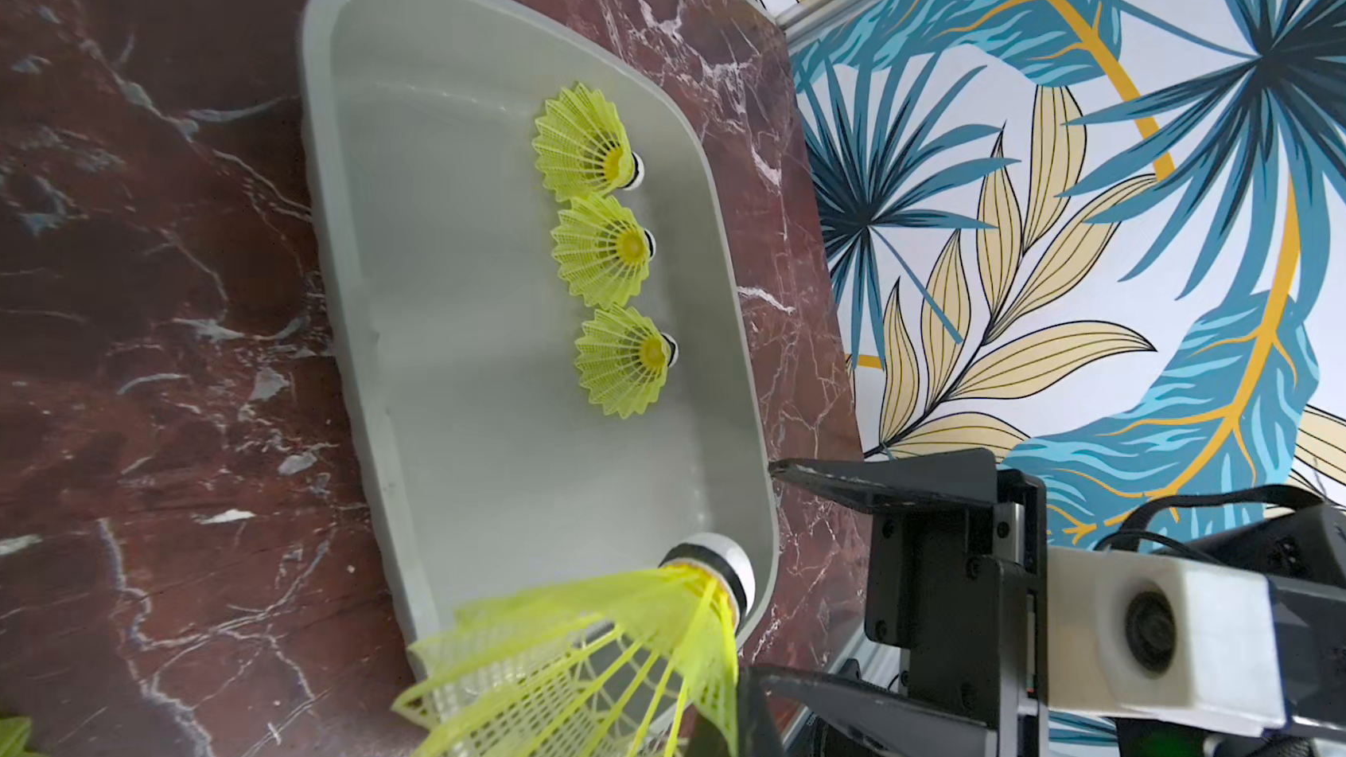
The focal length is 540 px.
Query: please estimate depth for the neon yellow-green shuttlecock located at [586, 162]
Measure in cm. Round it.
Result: roughly 36 centimetres
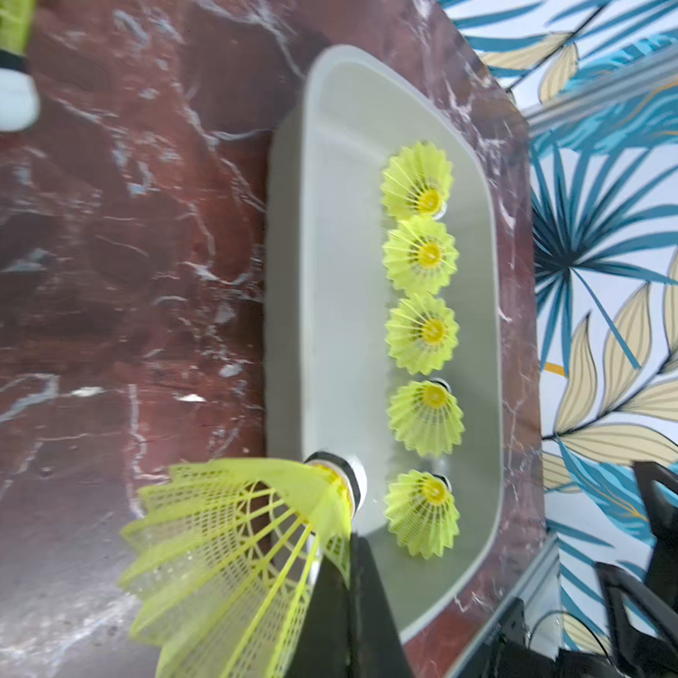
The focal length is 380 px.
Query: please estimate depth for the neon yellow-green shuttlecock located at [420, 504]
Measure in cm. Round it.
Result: roughly 33 centimetres
